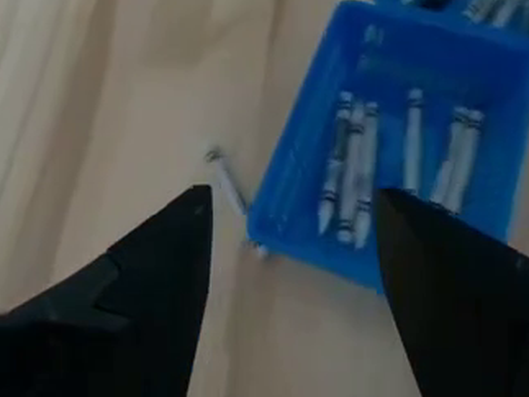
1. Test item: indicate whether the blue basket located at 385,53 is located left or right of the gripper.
right
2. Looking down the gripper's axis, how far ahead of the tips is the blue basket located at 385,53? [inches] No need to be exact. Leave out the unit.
9
